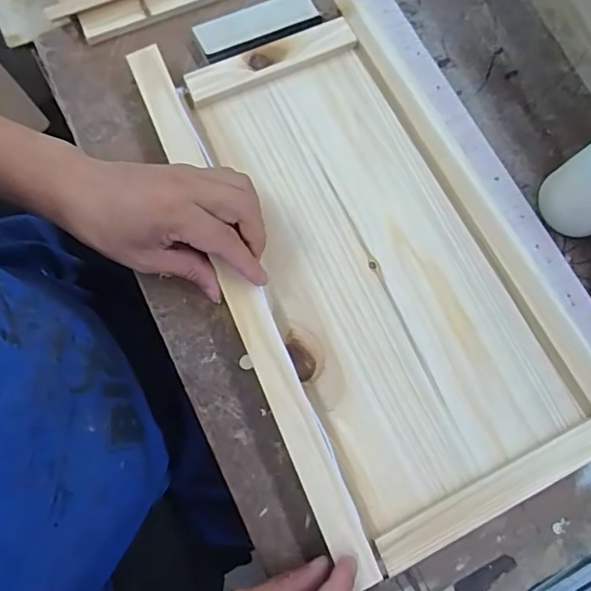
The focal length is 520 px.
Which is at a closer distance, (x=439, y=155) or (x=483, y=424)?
(x=483, y=424)

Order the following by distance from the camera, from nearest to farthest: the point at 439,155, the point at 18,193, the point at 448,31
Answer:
the point at 18,193, the point at 439,155, the point at 448,31

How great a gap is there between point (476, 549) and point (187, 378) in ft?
0.833

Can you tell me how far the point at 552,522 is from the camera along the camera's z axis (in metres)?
0.396

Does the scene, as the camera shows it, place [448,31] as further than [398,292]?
Yes

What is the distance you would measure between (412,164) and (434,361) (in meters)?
0.170

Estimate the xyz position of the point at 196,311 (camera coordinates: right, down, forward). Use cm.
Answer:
(-8.0, 1.3, 42.8)

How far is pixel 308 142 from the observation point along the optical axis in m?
0.460

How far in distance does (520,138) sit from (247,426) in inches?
13.98

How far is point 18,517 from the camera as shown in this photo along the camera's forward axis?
0.305 metres

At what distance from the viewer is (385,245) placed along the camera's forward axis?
1.433ft

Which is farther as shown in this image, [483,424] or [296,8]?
[296,8]

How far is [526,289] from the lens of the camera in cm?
43.0

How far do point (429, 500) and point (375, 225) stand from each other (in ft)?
0.733

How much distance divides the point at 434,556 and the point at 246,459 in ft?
0.512

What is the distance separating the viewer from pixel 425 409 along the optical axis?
408 millimetres

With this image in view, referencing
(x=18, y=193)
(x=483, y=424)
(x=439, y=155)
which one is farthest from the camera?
(x=439, y=155)

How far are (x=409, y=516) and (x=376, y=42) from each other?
1.326ft

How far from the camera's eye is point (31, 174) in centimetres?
36.0

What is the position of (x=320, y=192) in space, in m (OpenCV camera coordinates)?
(0.022, -0.088, 0.448)

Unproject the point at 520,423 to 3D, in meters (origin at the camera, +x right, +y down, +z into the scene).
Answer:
(0.180, 0.102, 0.405)

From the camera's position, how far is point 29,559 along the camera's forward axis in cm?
31.9

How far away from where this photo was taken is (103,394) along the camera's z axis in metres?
0.397
